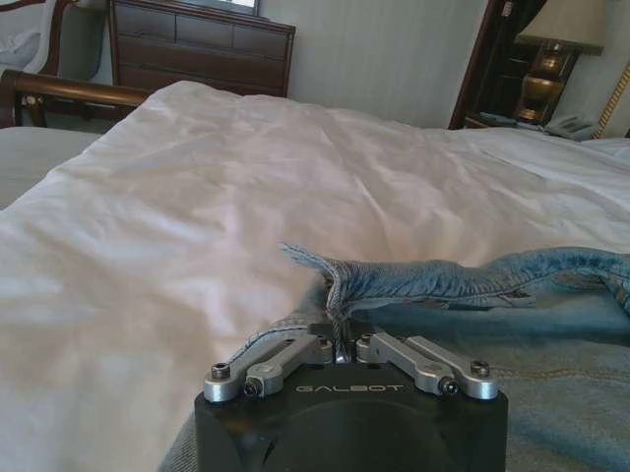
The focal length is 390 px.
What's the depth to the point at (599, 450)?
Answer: 0.25 m.
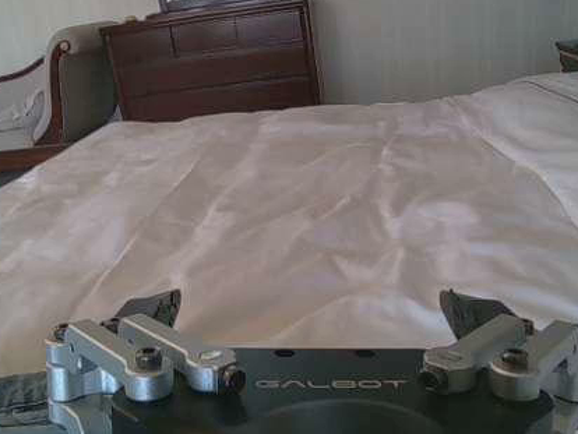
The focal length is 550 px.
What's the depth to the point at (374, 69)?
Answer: 3.39 m.
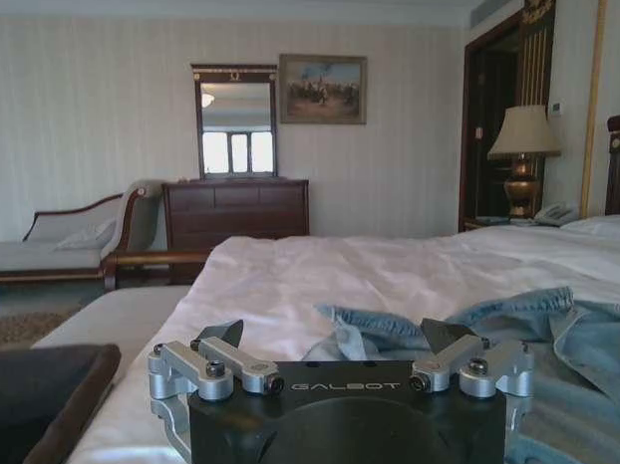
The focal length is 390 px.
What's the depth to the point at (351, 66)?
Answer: 3.66 m.
